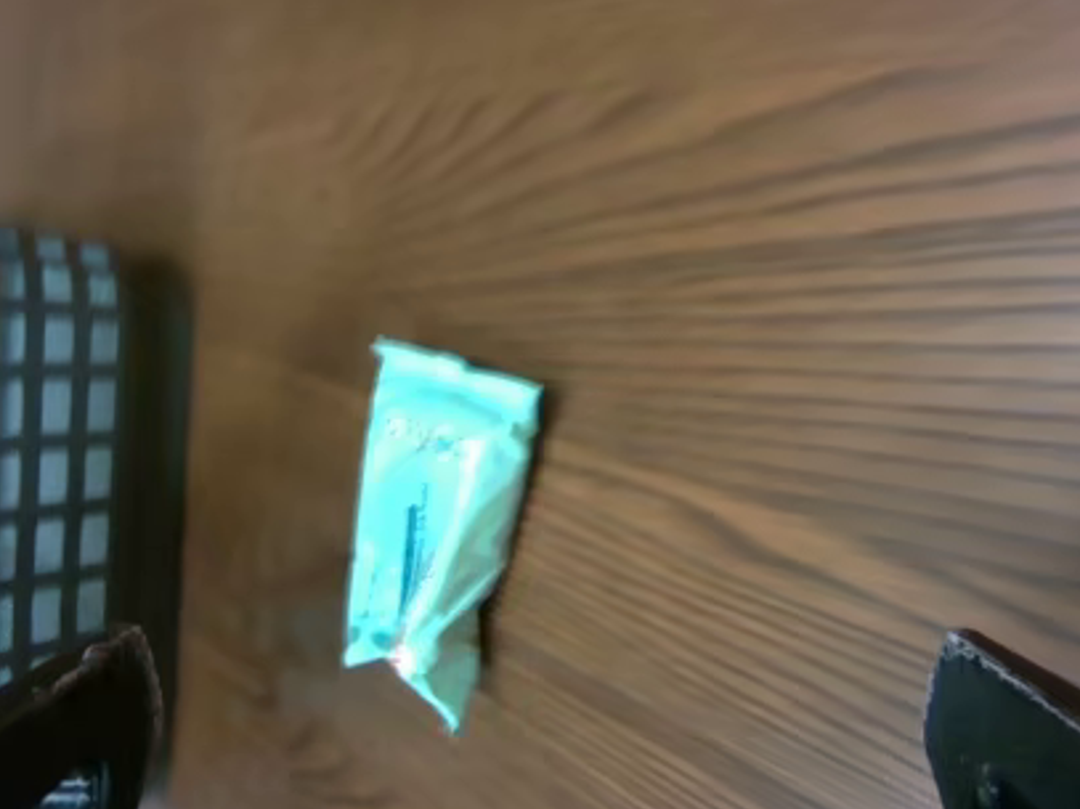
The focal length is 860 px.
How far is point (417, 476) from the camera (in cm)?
31.5
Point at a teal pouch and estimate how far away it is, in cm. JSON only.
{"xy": [452, 423], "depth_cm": 30.1}
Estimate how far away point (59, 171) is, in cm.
66.8
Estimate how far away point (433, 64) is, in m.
0.351
